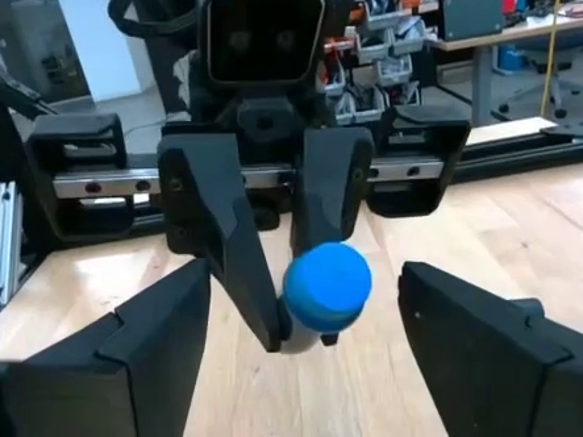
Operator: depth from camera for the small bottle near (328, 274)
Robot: ~9.2 centimeters
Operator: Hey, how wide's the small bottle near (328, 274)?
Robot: ~1.9 centimeters
